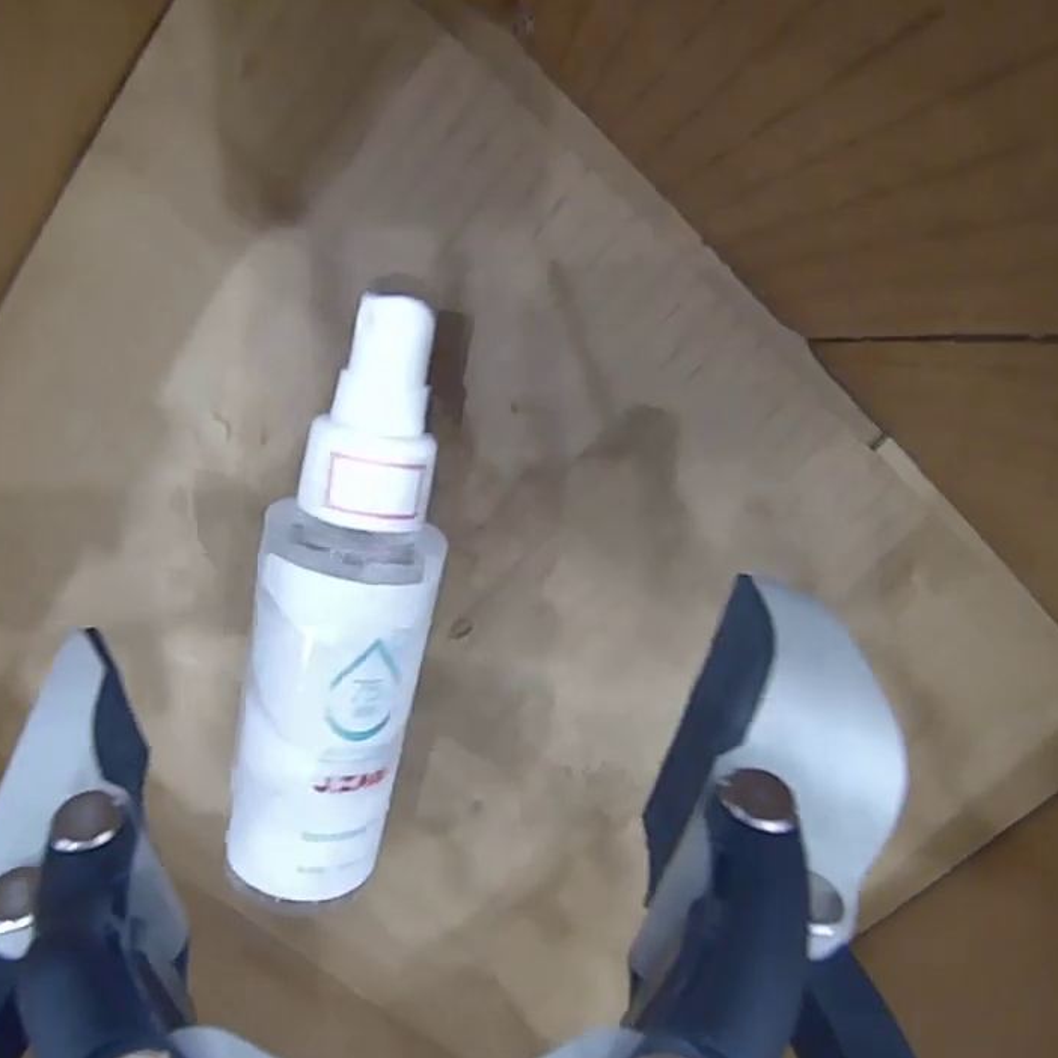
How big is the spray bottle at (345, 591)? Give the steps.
True size ≈ 12.3 cm
Edges: (294, 902), (395, 295)
Apparent size = sqrt((395 - 294)^2 + (902 - 295)^2) = 615 px
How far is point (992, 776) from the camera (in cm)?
18.7
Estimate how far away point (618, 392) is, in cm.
15.9
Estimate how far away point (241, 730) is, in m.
0.153
